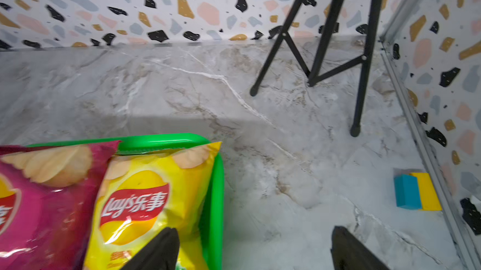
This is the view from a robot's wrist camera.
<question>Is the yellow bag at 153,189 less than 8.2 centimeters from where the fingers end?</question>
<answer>Nope</answer>
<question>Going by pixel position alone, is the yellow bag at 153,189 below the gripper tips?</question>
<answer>Nope.</answer>
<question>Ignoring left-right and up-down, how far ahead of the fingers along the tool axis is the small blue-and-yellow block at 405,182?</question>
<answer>19 centimeters or so.</answer>
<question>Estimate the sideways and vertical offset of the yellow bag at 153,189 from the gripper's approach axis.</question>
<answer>To center the yellow bag at 153,189 on the tool axis, the gripper moves 11 centimeters to the left and 6 centimeters down.</answer>
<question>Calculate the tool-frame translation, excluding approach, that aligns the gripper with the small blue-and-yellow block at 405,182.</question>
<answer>The in-plane displacement from the gripper axis to the small blue-and-yellow block at 405,182 amounts to 26 centimeters to the right and 13 centimeters down.</answer>
